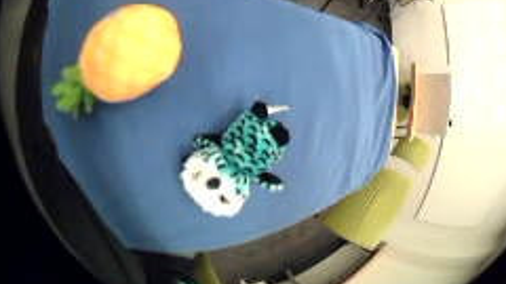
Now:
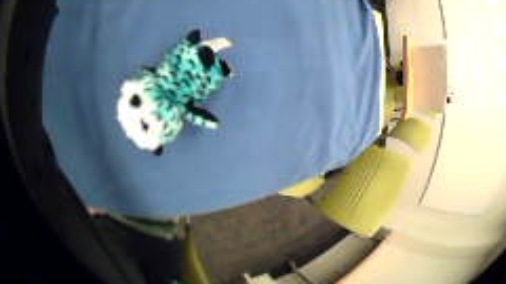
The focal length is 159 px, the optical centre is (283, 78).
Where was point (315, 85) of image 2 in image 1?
[343, 128]
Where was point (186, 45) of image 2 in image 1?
[255, 121]
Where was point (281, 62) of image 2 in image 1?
[320, 112]
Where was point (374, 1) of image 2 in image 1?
[379, 18]
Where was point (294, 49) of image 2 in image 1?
[331, 99]
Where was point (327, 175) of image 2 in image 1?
hidden
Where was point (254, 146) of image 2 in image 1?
[293, 186]
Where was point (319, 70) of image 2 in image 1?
[348, 114]
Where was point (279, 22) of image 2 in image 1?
[321, 75]
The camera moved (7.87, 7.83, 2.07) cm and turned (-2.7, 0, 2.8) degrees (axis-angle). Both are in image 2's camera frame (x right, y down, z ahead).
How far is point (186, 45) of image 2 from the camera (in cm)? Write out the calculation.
In image 1: (255, 121)
Lens distortion: too large to triangulate
Estimated depth ≈ 15.2 cm
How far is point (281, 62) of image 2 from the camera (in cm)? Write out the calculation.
In image 1: (320, 112)
Lens distortion: small
Without the rotation = (320, 112) rotated by (2.7, 0, -2.8) degrees = (321, 102)
Disparity in x = 321 - 281 = 40 px
Pixels from centre = 321 - 283 = 38 px
Depth = (focal length * move right - pixels from centre * move ahead) / disparity = (159 * 7.87 - 38 * 2.07) / 40 = (1251.33 - 78.66) / 40 = 1172.67 / 40 = 29.3 cm
